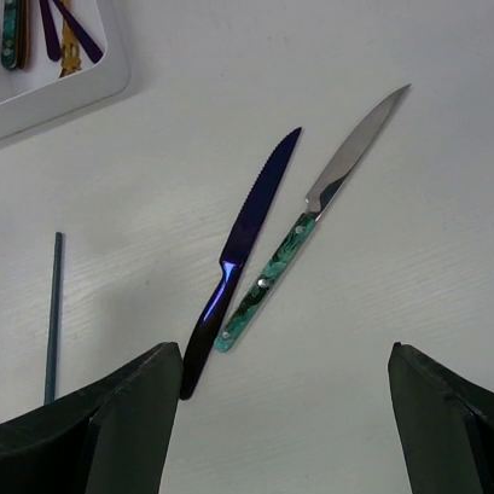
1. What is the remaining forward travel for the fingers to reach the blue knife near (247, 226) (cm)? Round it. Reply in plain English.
18 centimetres in the pointing direction.
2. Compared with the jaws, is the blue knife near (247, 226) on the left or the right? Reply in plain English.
The answer is left.
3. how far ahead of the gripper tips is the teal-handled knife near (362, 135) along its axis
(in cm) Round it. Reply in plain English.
23 centimetres ahead.
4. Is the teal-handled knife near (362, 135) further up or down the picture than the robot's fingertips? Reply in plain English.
The teal-handled knife near (362, 135) is further up in the picture.
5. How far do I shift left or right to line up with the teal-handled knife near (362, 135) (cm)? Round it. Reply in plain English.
I'd say 6 centimetres to the right.
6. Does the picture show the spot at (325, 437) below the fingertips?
Yes.
